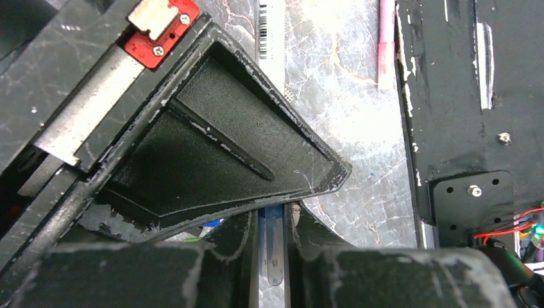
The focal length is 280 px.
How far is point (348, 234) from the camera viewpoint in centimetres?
28.8

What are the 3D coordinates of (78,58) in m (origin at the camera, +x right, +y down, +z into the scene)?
(-0.040, -0.019, 0.056)

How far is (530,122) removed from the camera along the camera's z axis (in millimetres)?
242

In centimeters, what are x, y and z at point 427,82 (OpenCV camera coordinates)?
(13.3, -6.4, 24.3)

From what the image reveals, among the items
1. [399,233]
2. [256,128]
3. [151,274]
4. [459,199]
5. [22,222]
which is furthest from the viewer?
[399,233]

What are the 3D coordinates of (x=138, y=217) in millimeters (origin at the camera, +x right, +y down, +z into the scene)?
(-40, 18, 81)

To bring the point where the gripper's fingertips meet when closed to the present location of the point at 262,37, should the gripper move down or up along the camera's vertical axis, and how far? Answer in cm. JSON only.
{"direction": "up", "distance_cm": 6.2}

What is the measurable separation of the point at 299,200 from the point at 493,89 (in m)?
0.231

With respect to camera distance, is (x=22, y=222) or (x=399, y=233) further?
(x=399, y=233)

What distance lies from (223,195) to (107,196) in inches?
1.37

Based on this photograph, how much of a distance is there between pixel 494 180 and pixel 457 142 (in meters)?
0.050

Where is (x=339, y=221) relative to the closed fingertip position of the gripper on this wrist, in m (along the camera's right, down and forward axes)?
(0.066, 0.050, 0.135)

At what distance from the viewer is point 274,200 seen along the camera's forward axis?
0.338 feet

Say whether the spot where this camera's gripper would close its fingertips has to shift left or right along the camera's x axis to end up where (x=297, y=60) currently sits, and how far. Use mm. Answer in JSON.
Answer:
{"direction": "right", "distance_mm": 21}

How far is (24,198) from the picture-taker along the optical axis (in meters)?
0.064

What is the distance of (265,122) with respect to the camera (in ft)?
0.308

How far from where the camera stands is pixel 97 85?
61mm

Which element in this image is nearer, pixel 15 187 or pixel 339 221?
pixel 15 187

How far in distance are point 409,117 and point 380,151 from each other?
1.55 inches

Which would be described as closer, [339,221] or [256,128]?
[256,128]

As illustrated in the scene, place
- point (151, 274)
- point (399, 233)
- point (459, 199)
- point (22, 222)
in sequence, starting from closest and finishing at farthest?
1. point (151, 274)
2. point (22, 222)
3. point (459, 199)
4. point (399, 233)

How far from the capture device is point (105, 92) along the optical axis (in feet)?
0.201

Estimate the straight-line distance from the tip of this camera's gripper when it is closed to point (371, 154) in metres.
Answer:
0.148

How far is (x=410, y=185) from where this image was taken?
269mm

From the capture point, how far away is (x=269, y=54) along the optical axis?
4.05 inches

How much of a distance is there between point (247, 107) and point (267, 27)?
35 millimetres
